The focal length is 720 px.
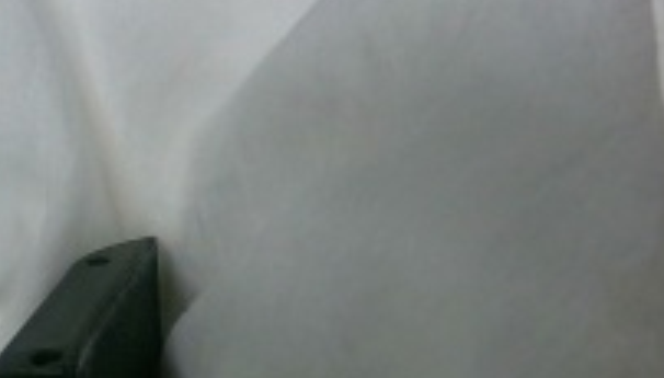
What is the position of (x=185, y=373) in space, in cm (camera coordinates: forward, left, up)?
(9.2, 2.0, -2.5)

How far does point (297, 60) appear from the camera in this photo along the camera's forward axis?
0.131 meters

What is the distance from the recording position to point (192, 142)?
124 mm

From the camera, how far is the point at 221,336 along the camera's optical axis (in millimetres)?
94

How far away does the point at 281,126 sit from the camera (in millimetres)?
122

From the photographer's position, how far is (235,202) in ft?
0.370

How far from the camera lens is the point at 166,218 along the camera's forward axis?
113 millimetres

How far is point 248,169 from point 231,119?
0.013 m

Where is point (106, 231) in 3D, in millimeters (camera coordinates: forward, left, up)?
(111, 36, -7)

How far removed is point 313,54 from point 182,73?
0.081 ft

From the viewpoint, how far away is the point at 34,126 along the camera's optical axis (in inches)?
4.82

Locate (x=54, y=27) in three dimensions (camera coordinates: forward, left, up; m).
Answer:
(0.138, 0.054, 0.031)

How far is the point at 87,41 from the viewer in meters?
0.137

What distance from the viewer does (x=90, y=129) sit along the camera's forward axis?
0.123 m
